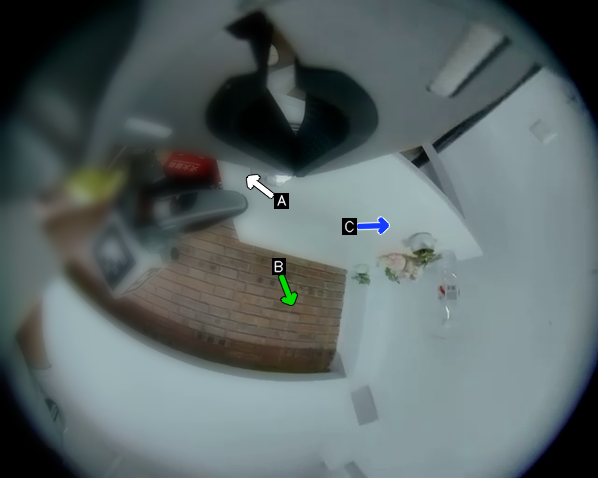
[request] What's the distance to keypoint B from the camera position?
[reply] Keypoint B sits about 808 mm away.
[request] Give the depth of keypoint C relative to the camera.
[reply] The camera is 289 mm from keypoint C.
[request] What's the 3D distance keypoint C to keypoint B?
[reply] Best guess: 702 mm.
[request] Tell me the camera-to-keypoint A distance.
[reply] Looks like 244 mm.
